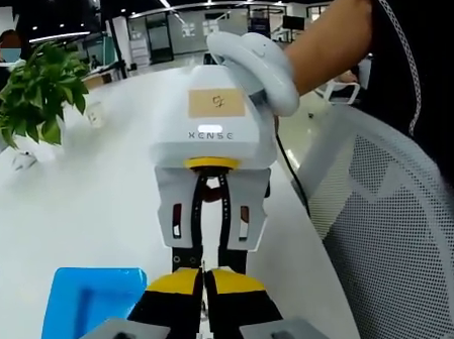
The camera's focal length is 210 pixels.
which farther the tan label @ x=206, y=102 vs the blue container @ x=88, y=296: the blue container
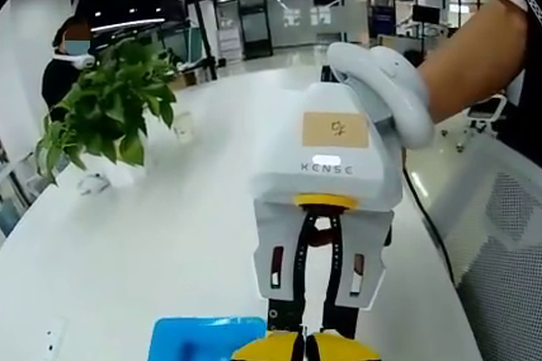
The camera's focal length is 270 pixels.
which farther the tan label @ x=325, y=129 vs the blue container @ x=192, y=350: the blue container
